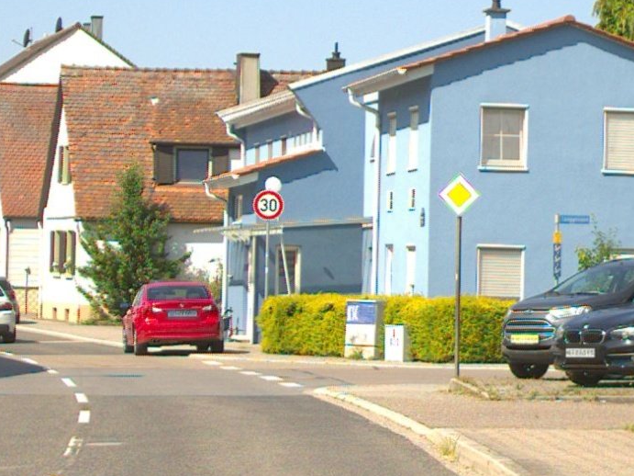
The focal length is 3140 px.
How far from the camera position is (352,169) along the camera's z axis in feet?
237

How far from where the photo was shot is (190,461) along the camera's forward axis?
25123 millimetres

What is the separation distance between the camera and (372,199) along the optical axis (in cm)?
7243

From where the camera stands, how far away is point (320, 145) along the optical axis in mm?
71790

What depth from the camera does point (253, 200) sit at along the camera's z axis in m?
76.7

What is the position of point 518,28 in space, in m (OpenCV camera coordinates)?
(4.56, -4.69, 71.00)

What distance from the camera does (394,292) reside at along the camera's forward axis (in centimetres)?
5920

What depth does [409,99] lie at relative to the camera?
67.7 meters

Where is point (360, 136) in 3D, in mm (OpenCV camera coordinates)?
(984, -2310, 72357)

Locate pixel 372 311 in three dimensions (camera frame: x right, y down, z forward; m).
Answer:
(1.04, 1.39, 59.45)

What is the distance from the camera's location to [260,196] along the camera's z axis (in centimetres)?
7652

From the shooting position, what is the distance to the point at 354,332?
59742 millimetres
